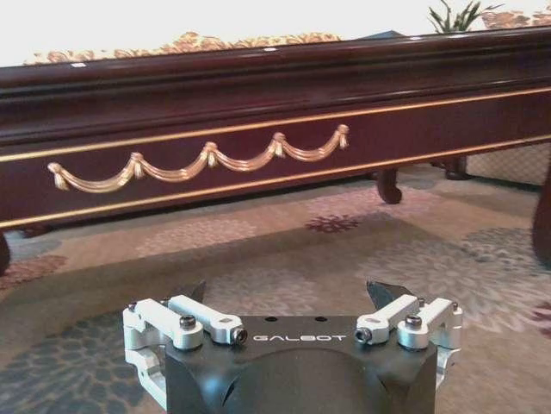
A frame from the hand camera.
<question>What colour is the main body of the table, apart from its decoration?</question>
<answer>Dark reddish brown</answer>
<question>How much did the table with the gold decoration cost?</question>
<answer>I can't tell from the photo how much the table cost.</answer>
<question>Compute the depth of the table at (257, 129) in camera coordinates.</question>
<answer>51.8 cm.</answer>
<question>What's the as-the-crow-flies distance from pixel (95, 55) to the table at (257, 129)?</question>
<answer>198.5 cm.</answer>
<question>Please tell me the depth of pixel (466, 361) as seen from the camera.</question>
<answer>55.1 cm.</answer>
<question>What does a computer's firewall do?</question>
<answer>A firewall monitors network traffic and blocks connections that its rules don't allow.</answer>
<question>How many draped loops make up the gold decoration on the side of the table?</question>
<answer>There are four draped loops in the gold decoration.</answer>
